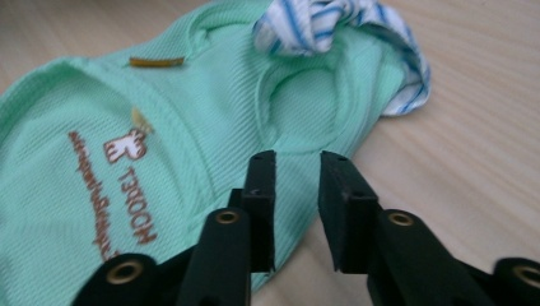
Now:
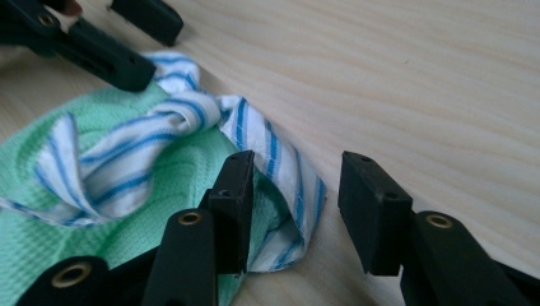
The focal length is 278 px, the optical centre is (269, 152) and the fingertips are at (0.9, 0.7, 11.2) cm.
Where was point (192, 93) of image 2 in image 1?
out of view
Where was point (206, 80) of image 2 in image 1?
out of view
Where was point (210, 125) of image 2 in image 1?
[355, 15]
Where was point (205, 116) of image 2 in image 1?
[353, 6]
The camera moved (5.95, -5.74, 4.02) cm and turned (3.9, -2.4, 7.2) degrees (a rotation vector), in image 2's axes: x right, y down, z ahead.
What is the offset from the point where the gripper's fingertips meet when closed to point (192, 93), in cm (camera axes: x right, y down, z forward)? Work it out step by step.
Same point in image 1: out of view, so can't triangulate
Depth ≈ 11.0 cm
Right of the camera = (x − centre x) × depth / focal length = (192 − 269) × 11.0 / 278 = -3.0 cm
Down from the camera = (y − centre y) × depth / focal length = (93 − 152) × 11.0 / 278 = -2.3 cm
From the fingertips = (right, down, depth) − fingertips = (-3.0, -2.3, 11.0) − (0.9, 0.7, 11.2) = (-3.9, -3.0, -0.2) cm
Between the fingers? no
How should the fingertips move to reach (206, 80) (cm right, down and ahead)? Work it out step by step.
Same point in image 1: out of view, so can't triangulate
Depth ≈ 17.1 cm
Right of the camera = (x − centre x) × depth / focal length = (206 − 269) × 17.1 / 278 = -3.9 cm
Down from the camera = (y − centre y) × depth / focal length = (80 − 152) × 17.1 / 278 = -4.4 cm
From the fingertips = (right, down, depth) − fingertips = (-3.9, -4.4, 17.1) − (0.9, 0.7, 11.2) = (-4.8, -5.1, 5.9) cm
Between the fingers? no
